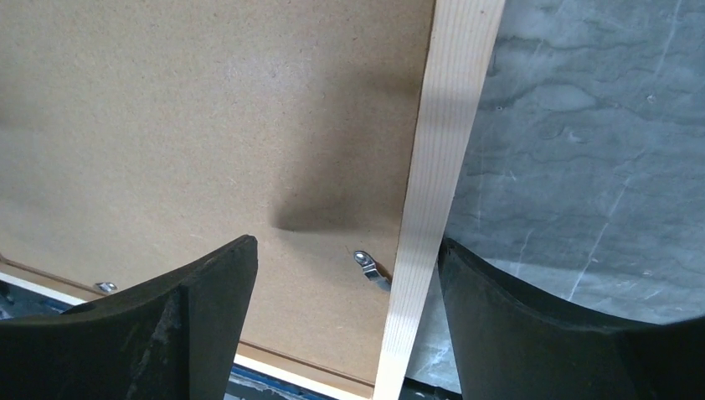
### From the camera's point of view, which is nearer: point [615, 237] or point [28, 104]? Tell me briefly.
Point [615, 237] is nearer.

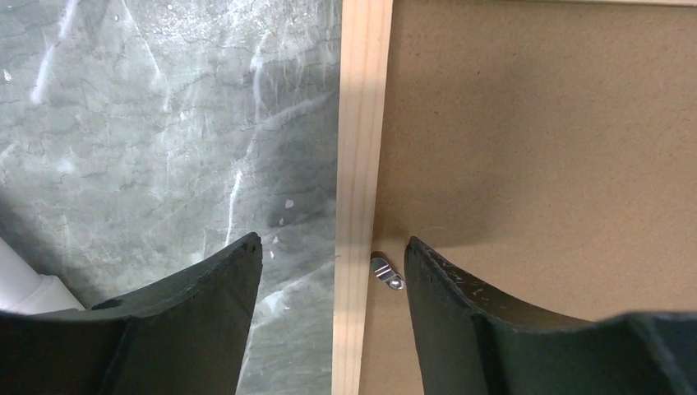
### From the camera's point of view, which is nearer: point [108, 286] or point [199, 86]? Tell me briefly.
Point [199, 86] is nearer.

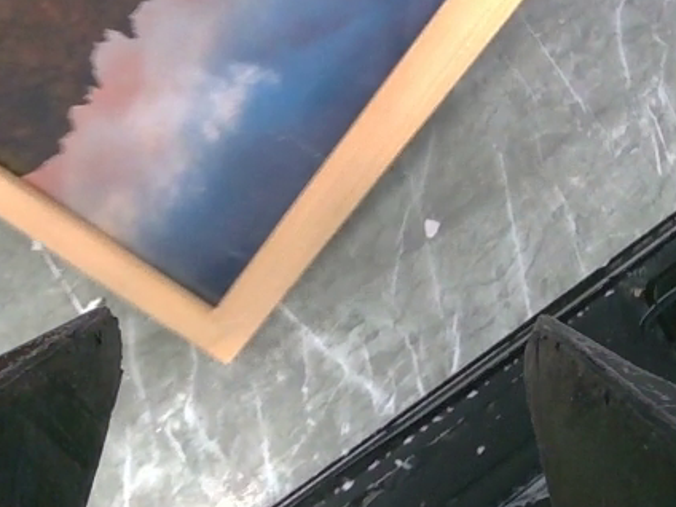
### From the camera's point of view, which is nearer: point [19, 459] or point [640, 227]? Tell me briefly.
Point [19, 459] is nearer.

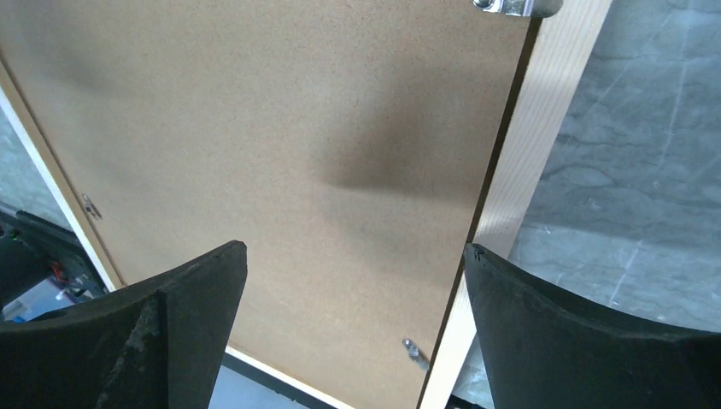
### From the camera's point of view, which is nearer: point [231, 256] or point [76, 63]? Tell me briefly.
Point [231, 256] is nearer.

